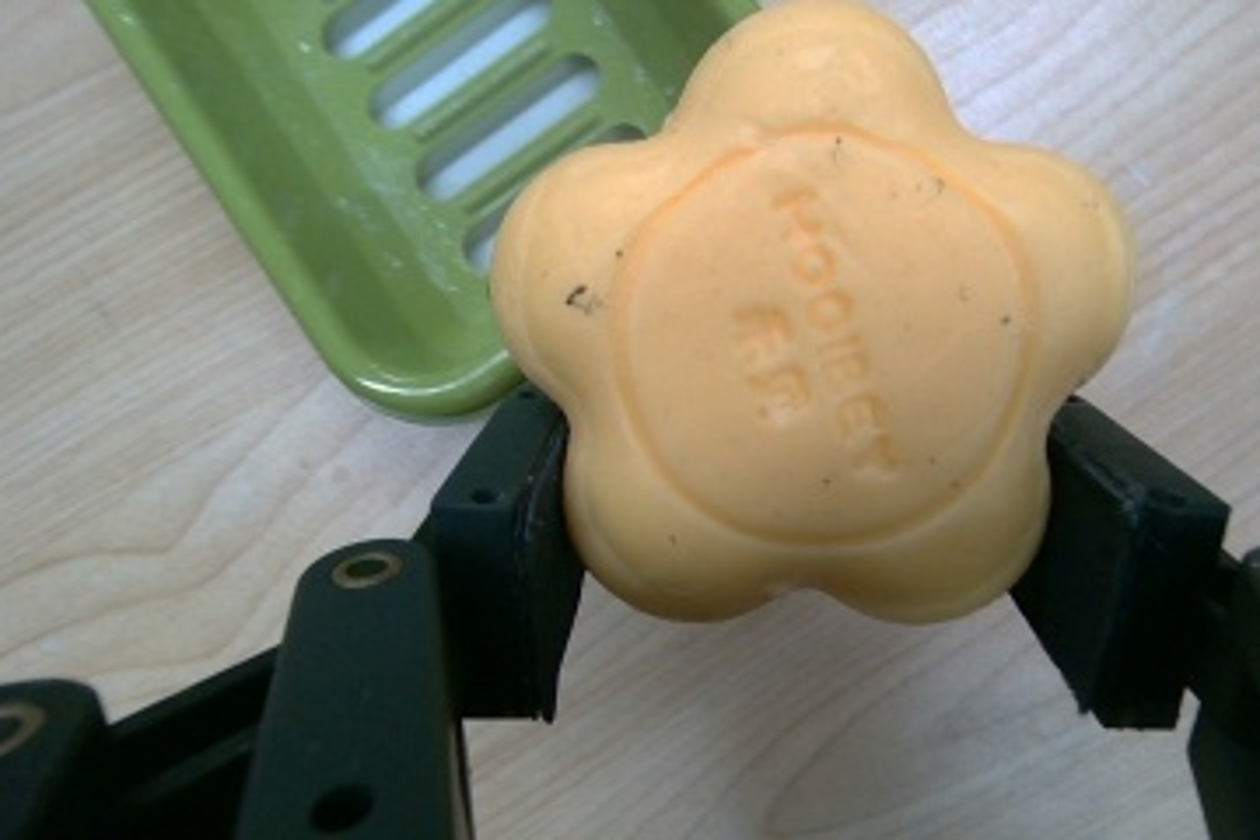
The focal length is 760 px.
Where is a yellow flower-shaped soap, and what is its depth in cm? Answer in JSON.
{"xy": [817, 281], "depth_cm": 5.8}
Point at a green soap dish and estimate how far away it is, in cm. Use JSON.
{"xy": [369, 113], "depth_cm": 15.6}
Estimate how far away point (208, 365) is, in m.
0.164
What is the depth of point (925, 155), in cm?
6.0
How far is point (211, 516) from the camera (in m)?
0.165
